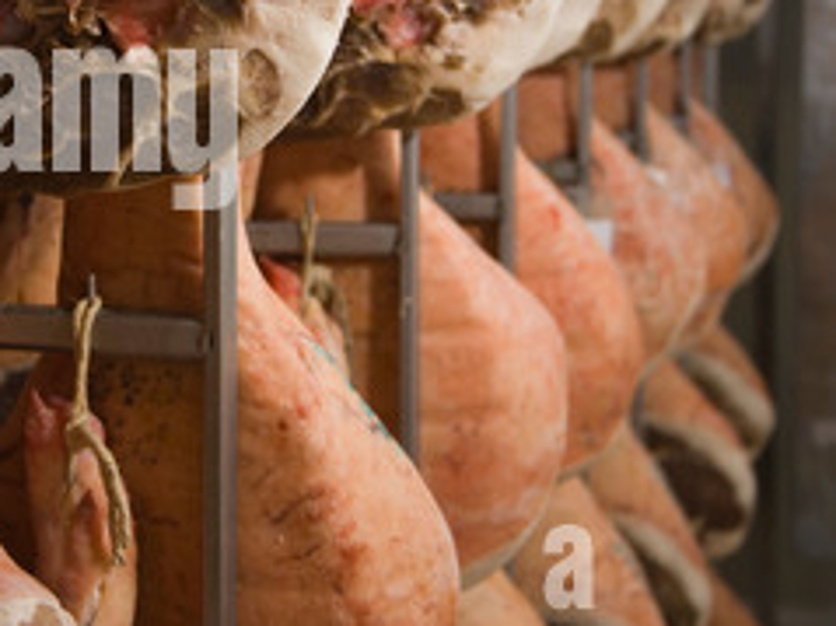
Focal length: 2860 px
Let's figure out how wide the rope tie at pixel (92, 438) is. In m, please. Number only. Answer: 0.02
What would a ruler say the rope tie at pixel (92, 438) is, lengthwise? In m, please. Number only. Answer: 0.14
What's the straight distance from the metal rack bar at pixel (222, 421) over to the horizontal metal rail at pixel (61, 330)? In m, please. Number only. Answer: 0.10
